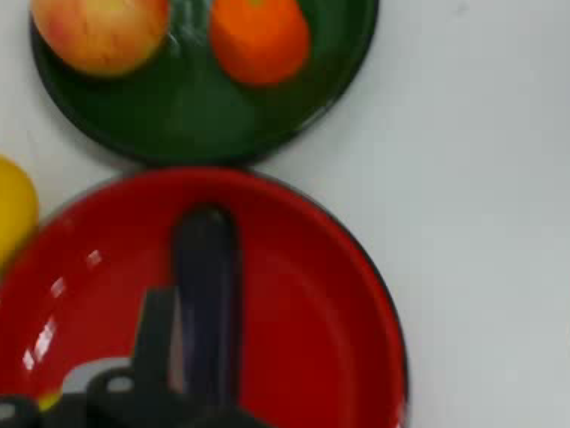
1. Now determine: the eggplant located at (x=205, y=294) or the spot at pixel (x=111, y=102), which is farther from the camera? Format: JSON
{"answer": "spot at pixel (x=111, y=102)"}
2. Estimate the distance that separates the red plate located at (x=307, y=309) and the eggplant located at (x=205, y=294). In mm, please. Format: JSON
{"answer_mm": 68}
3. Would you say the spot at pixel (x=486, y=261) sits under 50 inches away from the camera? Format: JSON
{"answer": true}
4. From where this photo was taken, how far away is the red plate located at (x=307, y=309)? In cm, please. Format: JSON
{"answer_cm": 52.1}
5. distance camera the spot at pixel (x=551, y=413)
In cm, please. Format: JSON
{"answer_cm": 50.1}
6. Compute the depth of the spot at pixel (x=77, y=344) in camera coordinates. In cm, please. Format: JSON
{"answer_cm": 53.0}
